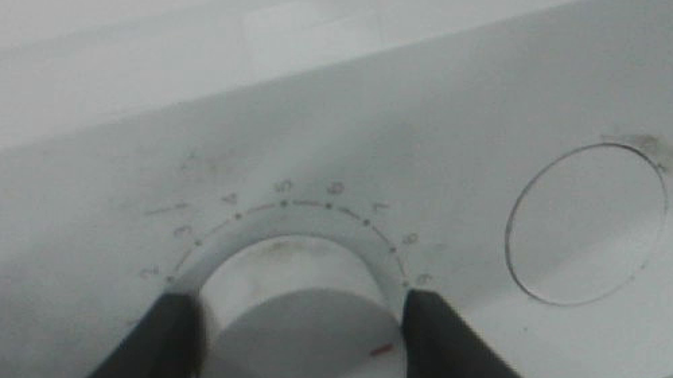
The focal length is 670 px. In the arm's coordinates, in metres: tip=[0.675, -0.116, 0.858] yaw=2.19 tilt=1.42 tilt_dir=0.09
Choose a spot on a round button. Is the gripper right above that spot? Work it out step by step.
Round button: pixel (588, 219)
Where the gripper would land: (292, 347)
Gap right in the image ≈ -0.006 m (measured parallel to the ground, though from here the point appears right of the landing spot)
Gap up in the image ≈ -0.013 m (measured parallel to the ground, though from here the point appears above the landing spot)
Image right, in the arm's axes = (cos(yaw), sin(yaw)) = (cos(2.19), sin(2.19)) = (-0.580, 0.814)
Image up, in the arm's axes = (-sin(yaw), cos(yaw)) = (-0.814, -0.580)
Move = gap right × image right + gap up × image up = -0.006 × (-0.580, 0.814) + (-0.013) × (-0.814, -0.580) = (0.014, 0.003) m
New position = tip + move = (0.675, -0.116) + (0.014, 0.003) = (0.689, -0.113) m
Length of the move = √(0.014² + 0.003²) = 0.014 m
Lined up (within 0.02 m)? 0.014 < 0.02, so yes
